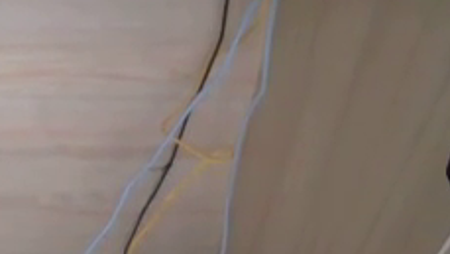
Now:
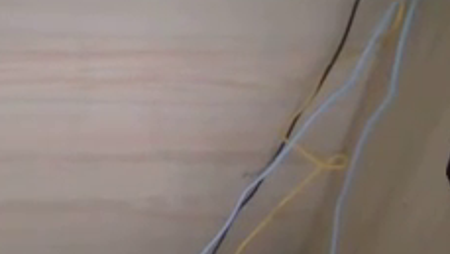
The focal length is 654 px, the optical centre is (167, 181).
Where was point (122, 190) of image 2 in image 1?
[24, 185]
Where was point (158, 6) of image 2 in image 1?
[28, 0]
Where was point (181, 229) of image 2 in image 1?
[91, 225]
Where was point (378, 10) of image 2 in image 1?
[246, 1]
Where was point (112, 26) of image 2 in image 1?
out of view
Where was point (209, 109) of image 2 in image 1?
[98, 103]
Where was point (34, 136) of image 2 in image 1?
out of view
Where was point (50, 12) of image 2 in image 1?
out of view
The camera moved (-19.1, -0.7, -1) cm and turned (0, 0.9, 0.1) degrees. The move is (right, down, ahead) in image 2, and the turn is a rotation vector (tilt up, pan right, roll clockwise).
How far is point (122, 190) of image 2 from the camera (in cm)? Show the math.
In image 1: (24, 185)
Lens distortion: small
Corrected for the turn = (24, 185) rotated by (0, -0.9, -0.1) degrees = (13, 185)
Parallax in x = 13 - 122 = -109 px
Pixels from centre = 13 - 167 = -154 px
Depth = (focal length × move right - pixels from centre × move ahead) / parallax = (654 × (-19.1) - (-154) × (-1)) / (-109) = (-12491.4 - 154) / (-109) = -12645.4 / (-109) = 116.0 cm
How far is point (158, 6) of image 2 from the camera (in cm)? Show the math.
In image 1: (28, 0)
Lens distortion: small
Corrected for the turn = (28, 0) rotated by (0, -0.9, -0.1) degrees = (17, 0)
Parallax in x = 17 - 158 = -141 px
Pixels from centre = 17 - 167 = -150 px
Depth = (focal length × move right - pixels from centre × move ahead) / parallax = (654 × (-19.1) - (-150) × (-1)) / (-141) = (-12491.4 - 150) / (-141) = -12641.4 / (-141) = 89.7 cm
